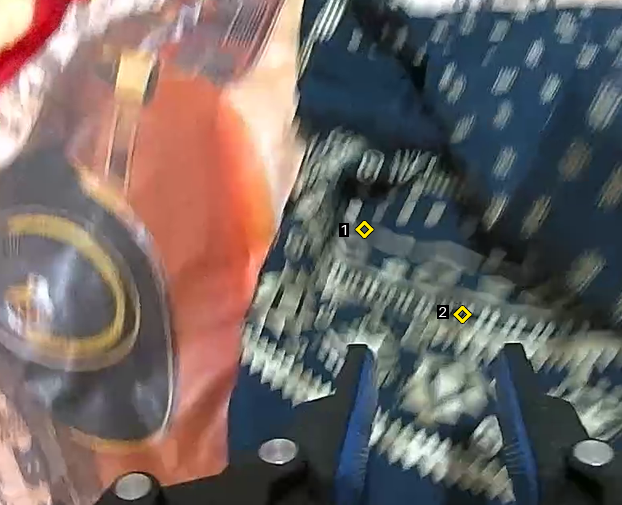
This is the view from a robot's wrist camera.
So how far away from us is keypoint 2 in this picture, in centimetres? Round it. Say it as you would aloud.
Twenty-one centimetres
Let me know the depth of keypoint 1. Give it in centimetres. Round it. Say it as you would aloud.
Twenty-seven centimetres
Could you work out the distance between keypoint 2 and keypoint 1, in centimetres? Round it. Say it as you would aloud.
Eight centimetres
